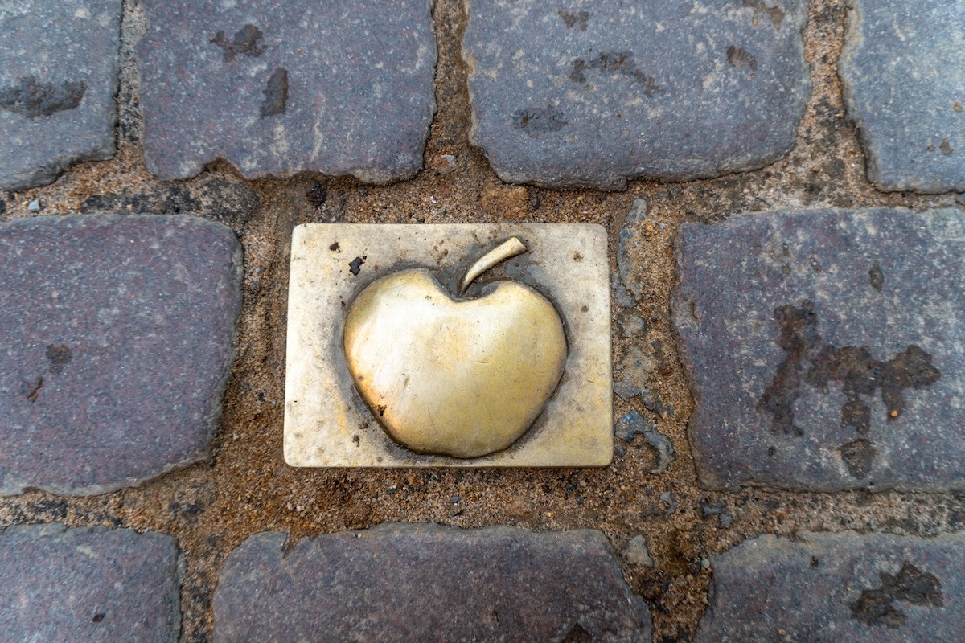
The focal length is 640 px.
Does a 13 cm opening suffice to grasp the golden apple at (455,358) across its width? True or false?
true
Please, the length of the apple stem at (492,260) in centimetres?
3.4 cm
